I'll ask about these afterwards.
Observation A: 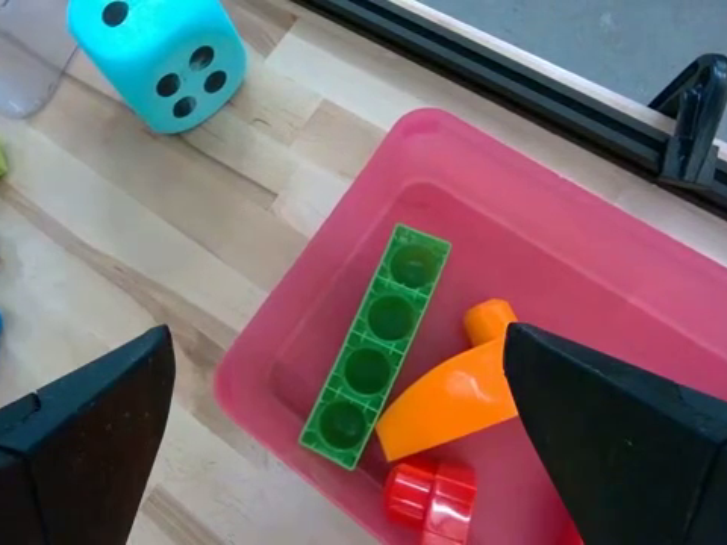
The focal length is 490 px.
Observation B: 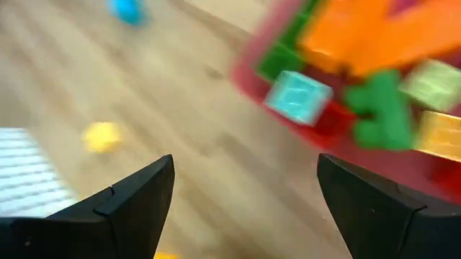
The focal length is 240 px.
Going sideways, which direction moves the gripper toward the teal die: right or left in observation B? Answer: right
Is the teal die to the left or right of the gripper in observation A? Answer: left
